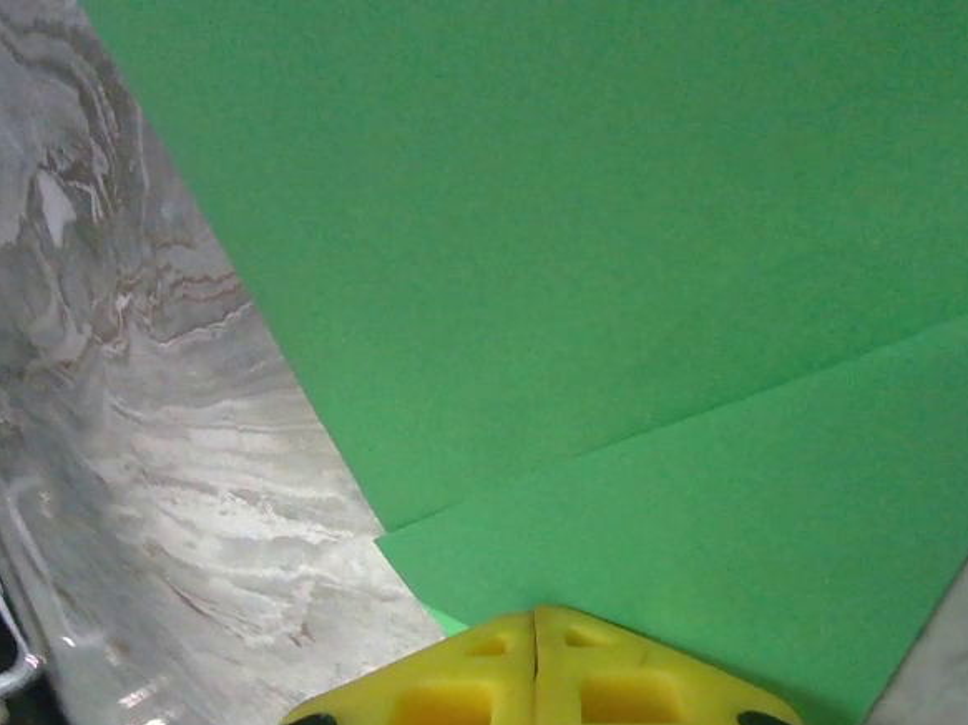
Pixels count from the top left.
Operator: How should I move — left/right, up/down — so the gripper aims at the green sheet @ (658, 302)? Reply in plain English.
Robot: The offset is 12 mm to the right and 52 mm up.
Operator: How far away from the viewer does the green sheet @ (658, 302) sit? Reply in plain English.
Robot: About 68 mm.
